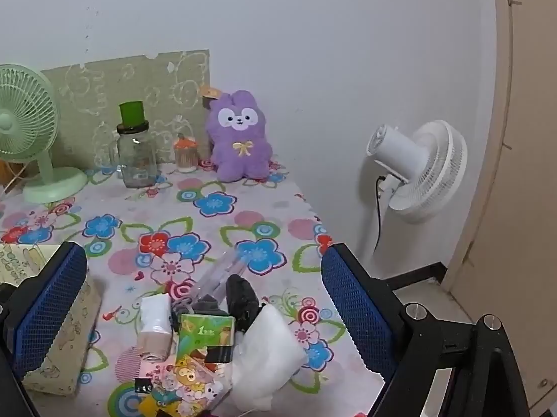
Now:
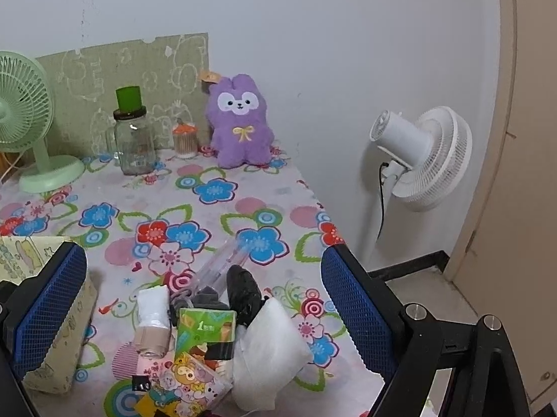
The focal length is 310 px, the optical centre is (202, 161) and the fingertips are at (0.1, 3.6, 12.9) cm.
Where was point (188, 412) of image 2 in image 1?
[189, 412]
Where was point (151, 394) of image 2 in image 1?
[153, 395]
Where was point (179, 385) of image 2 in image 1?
[180, 386]
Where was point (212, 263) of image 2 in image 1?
[212, 273]
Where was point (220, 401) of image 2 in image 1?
[220, 401]
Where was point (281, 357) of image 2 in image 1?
[278, 361]
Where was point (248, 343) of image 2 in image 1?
[246, 347]
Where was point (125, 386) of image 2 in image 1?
[128, 388]
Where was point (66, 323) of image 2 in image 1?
[71, 328]
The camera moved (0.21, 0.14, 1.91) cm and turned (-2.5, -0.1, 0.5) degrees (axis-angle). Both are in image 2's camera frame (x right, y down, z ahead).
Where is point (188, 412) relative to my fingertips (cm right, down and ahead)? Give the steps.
In image 1: (189, 412)
Lens distortion: significant, but it mostly cancels in the depth
Corrected for the turn = (189, 412) rotated by (2.5, 0.1, -0.5) degrees = (192, 390)
Parallax in y = 390 − 412 = -22 px
Pixels from centre = 390 − 161 = 229 px
Depth = (focal length × move down − pixels from centre × move ahead) / parallax = (310 × 0.14 − 229 × 1.91) / (-22) = (43.4 − 437.39) / (-22) = -393.99 / (-22) = 17.9 cm
Right of the camera ≈ -1.1 cm
Down from the camera ≈ 19.3 cm
From the fingertips = (right, down, depth) − fingertips = (-1.1, 19.3, 17.9) − (0.1, 3.6, 12.9) = (-1.2, 15.7, 5.0) cm
Between the fingers? no
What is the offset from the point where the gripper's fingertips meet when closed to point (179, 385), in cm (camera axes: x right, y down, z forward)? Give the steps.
In image 1: (180, 386)
Lens distortion: too large to triangulate
Estimated depth ≈ 20.7 cm
Right of the camera ≈ -2.0 cm
Down from the camera ≈ 18.7 cm
From the fingertips = (right, down, depth) − fingertips = (-2.0, 18.7, 20.7) − (0.1, 3.6, 12.9) = (-2.1, 15.1, 7.8) cm
Between the fingers? no
